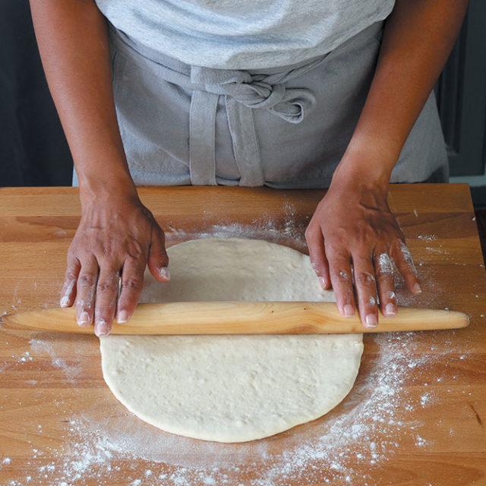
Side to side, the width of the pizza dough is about eleven inches.
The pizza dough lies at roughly forty-one inches from the camera.
